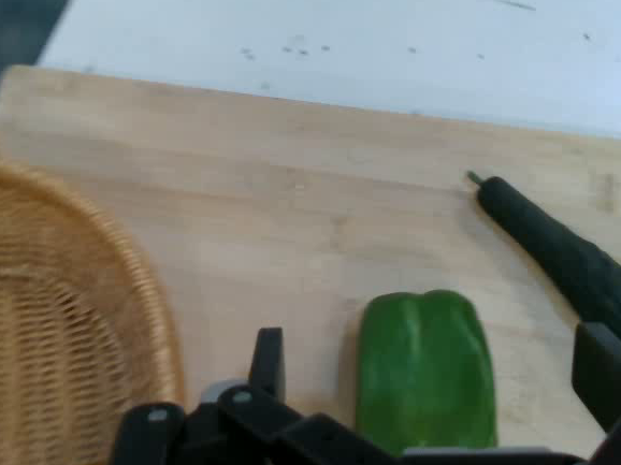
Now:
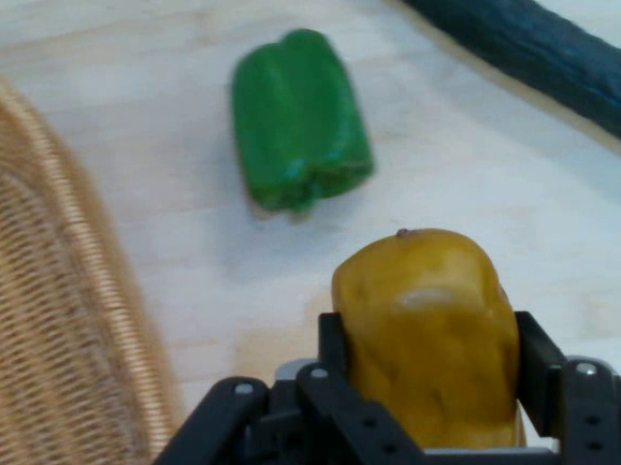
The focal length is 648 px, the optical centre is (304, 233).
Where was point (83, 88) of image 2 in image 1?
[198, 253]
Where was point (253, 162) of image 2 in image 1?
[365, 422]
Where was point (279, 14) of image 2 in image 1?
[419, 247]
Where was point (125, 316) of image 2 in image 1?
out of view
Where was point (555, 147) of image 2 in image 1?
out of view
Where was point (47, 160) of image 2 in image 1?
[152, 347]
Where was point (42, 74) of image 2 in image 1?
[163, 225]
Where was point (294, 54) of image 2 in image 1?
[441, 318]
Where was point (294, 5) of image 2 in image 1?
[437, 244]
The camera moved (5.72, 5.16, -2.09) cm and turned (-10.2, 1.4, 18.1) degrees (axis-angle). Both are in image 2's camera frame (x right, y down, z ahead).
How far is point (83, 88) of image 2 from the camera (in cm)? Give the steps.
Match in image 1: (198, 253)
Lens distortion: small
Corrected for the turn = (198, 253) rotated by (10.2, -1.4, -18.1) degrees = (175, 174)
Parallax in x = 175 - 83 = 92 px
Pixels from centre = 175 - 304 = -129 px
Depth = (focal length * move right - pixels from centre * move ahead) / parallax = (648 * 5.72 - (-129) * (-2.09)) / 92 = (3706.56 - 269.61) / 92 = 3436.95 / 92 = 37.4 cm
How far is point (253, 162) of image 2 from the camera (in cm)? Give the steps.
Match in image 1: (365, 422)
Lens distortion: small
Corrected for the turn = (365, 422) rotated by (10.2, -1.4, -18.1) degrees = (384, 279)
Parallax in x = 384 - 253 = 131 px
Pixels from centre = 384 - 304 = 80 px
Depth = (focal length * move right - pixels from centre * move ahead) / parallax = (648 * 5.72 - 80 * (-2.09)) / 131 = (3706.56 - (-167.2)) / 131 = 3873.76 / 131 = 29.6 cm
